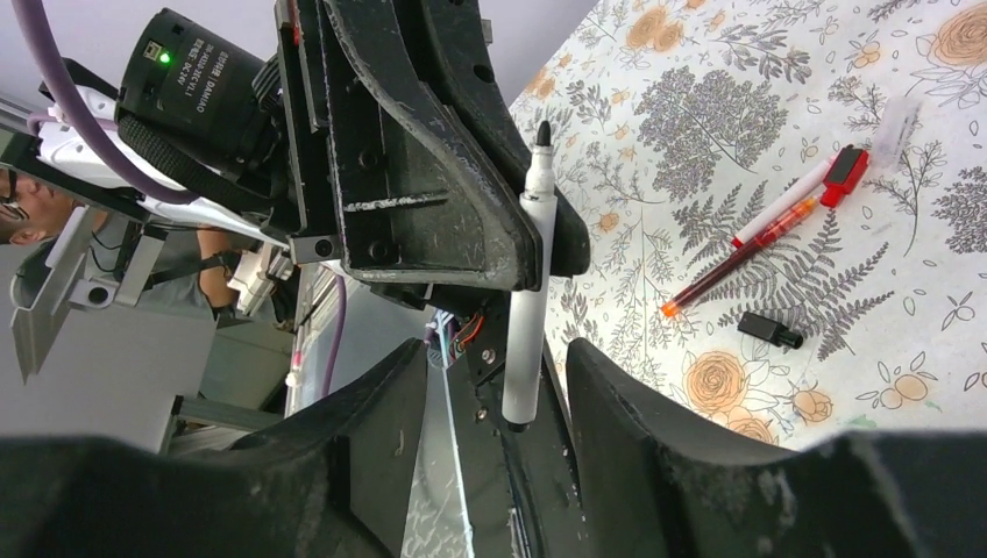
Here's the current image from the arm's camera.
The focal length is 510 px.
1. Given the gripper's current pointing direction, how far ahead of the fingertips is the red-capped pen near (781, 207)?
The red-capped pen near (781, 207): 15.5 cm.
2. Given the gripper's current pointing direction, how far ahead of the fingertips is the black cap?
The black cap: 8.1 cm.
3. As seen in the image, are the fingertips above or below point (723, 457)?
The fingertips appear above point (723, 457) in the image.
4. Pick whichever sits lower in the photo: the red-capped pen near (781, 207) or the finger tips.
In the photo, the finger tips appear lower than the red-capped pen near (781, 207).
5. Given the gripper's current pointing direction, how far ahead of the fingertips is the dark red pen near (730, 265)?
The dark red pen near (730, 265): 13.6 cm.
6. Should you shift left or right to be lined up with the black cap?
It's right for the black cap.
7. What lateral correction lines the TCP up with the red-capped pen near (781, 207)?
Probably 17.7 cm to the right.
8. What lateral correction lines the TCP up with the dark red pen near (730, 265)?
About 15.1 cm to the right, I think.
